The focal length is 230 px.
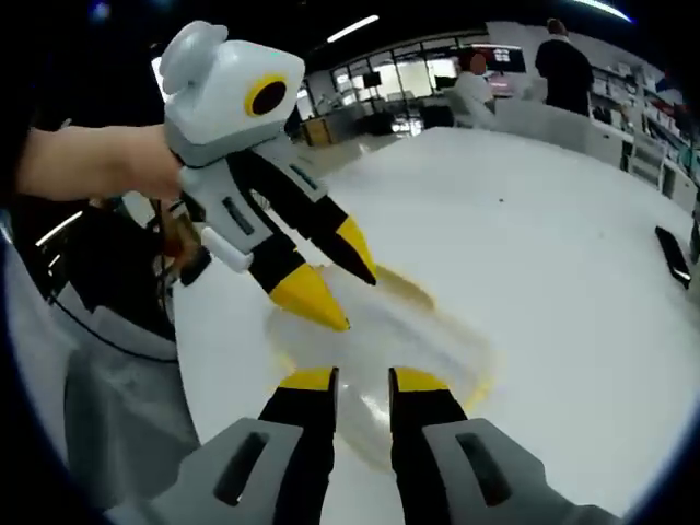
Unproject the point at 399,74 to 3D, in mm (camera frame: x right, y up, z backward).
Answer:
(857, 4145, -3669)

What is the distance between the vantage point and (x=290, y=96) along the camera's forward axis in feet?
0.334

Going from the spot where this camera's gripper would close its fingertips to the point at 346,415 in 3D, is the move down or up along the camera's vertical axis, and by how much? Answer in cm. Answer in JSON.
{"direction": "down", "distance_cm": 8.0}

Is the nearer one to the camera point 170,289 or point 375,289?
point 375,289

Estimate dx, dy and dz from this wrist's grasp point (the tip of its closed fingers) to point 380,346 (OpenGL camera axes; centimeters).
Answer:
(0.9, -2.6, -9.9)

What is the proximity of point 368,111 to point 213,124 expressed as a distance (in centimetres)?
535.2

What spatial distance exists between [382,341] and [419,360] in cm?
4.4

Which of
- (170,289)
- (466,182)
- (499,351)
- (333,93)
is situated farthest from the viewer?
(333,93)

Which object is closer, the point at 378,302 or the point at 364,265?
the point at 364,265

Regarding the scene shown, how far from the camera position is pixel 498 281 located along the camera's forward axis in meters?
0.241

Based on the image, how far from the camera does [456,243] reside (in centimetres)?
30.7

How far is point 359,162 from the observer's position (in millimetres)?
696

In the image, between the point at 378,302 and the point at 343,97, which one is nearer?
the point at 378,302

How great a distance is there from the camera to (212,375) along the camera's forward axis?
24.0 centimetres

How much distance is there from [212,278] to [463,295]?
463 millimetres

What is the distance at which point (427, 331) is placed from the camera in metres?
0.225

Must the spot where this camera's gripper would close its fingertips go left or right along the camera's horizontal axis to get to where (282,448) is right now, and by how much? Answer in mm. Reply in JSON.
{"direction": "left", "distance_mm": 32}

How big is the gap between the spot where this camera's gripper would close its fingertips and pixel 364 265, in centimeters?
6.6

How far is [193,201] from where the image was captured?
0.100 metres

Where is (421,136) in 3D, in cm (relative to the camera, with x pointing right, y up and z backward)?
(25.2, 53.4, -81.5)

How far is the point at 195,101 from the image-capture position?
6.3cm

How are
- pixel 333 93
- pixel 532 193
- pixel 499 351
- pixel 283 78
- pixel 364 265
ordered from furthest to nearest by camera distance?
1. pixel 333 93
2. pixel 532 193
3. pixel 499 351
4. pixel 364 265
5. pixel 283 78

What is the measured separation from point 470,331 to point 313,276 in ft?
0.564

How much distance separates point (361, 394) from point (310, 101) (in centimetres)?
594.1

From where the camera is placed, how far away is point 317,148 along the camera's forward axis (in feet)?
15.346

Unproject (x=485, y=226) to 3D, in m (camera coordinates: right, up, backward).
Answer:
(0.192, 0.061, -0.317)

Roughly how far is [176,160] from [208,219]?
0.051 m
